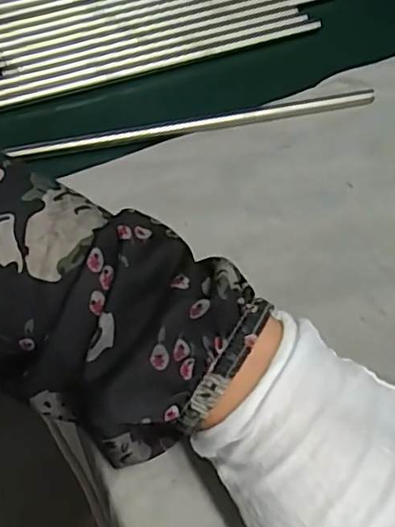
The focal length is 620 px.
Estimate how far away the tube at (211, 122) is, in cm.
35.7
